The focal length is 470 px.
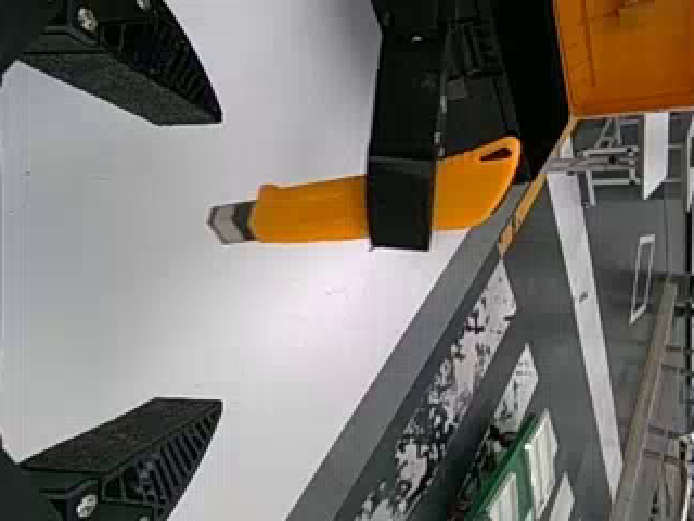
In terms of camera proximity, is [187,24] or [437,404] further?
[437,404]

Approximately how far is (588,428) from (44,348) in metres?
5.00

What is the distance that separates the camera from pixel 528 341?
9.791 feet

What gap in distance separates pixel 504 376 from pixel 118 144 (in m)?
2.74

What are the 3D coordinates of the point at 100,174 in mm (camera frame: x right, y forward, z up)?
(-173, 351, 61)

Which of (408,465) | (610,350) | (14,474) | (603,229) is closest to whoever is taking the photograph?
(14,474)

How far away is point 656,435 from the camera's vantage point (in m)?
6.36

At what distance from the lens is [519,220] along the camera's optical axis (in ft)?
9.04

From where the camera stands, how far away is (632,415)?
5.99m

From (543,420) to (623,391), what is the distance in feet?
12.03

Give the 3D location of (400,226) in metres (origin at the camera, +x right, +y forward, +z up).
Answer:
(0.024, 0.204, 0.015)

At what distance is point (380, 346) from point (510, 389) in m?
2.53

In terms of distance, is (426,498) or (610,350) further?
(610,350)

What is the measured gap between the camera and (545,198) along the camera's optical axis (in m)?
3.04

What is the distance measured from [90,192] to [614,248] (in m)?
5.16

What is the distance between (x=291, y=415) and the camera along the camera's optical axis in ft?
1.65

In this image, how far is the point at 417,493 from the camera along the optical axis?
6.943 feet

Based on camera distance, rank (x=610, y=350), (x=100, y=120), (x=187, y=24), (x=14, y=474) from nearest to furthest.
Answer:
1. (x=14, y=474)
2. (x=100, y=120)
3. (x=187, y=24)
4. (x=610, y=350)

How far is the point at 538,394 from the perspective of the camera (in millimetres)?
3222

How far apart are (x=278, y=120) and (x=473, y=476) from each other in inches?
101.65

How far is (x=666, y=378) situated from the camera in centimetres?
692.3

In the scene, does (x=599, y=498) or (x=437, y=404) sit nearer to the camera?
(x=437, y=404)

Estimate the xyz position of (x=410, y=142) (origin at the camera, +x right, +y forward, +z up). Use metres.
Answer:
(0.026, 0.185, 0.047)
